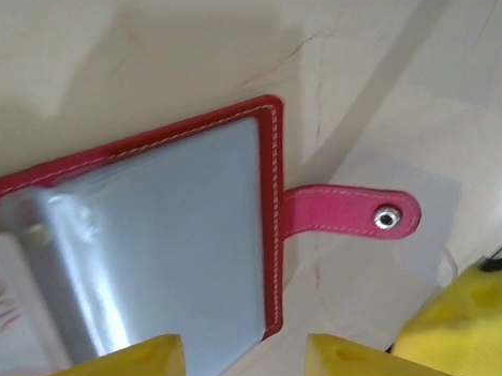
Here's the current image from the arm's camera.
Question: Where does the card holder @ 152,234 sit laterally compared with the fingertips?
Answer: 1.0 in left, roughly.

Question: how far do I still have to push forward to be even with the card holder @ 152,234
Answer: 1.1 in forward.

